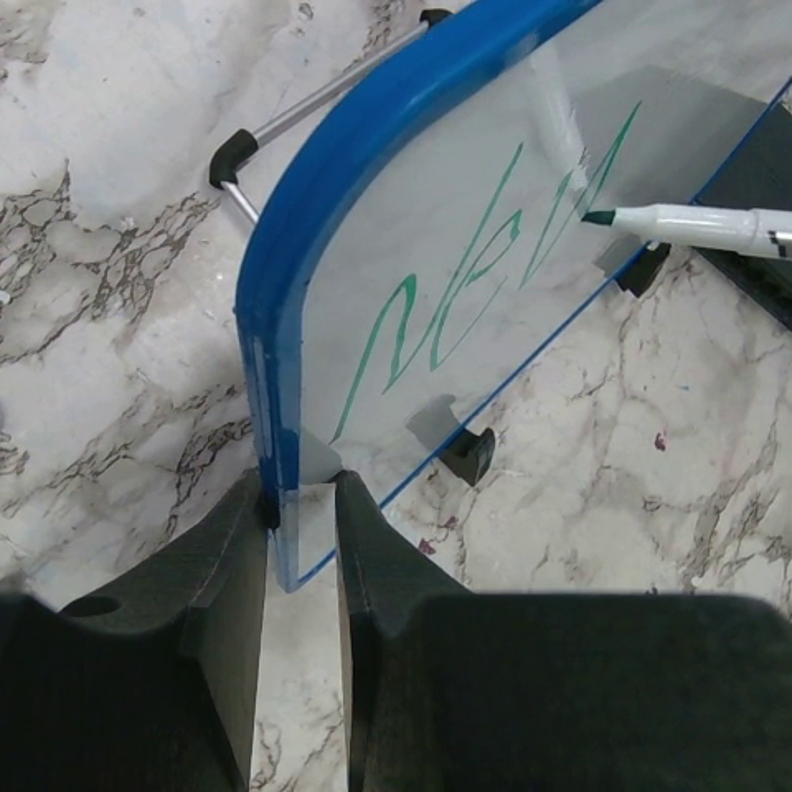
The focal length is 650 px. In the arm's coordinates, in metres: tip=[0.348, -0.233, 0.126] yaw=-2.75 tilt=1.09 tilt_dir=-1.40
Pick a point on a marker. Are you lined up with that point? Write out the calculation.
Marker: at (758, 231)
Going straight down, the gripper lands at: (302, 485)
Offset right in the picture ≈ 0.086 m
Offset up in the picture ≈ 0.054 m
Picture right, in the arm's axes = (cos(yaw), sin(yaw)) = (cos(-2.75), sin(-2.75)) = (-0.924, -0.382)
Picture up, in the arm's axes = (-sin(yaw), cos(yaw)) = (0.382, -0.924)
Move = offset right * picture right + offset up * picture up = 0.086 * (-0.924, -0.382) + 0.054 * (0.382, -0.924) = (-0.059, -0.083) m
New position = tip + move = (0.348, -0.233) + (-0.059, -0.083) = (0.289, -0.316) m
Distance to move = sqrt((-0.059)^2 + (-0.083)^2) = 0.102 m
Lined up (within 0.02 m)? 0.102 >= 0.02, so no
